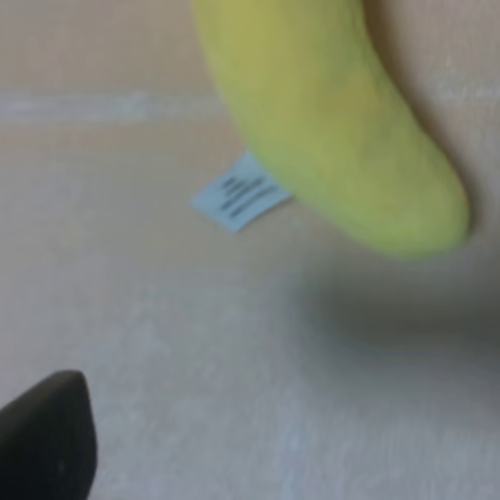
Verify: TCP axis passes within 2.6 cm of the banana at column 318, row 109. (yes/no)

no

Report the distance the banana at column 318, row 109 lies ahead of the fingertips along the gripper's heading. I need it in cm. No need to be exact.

7 cm

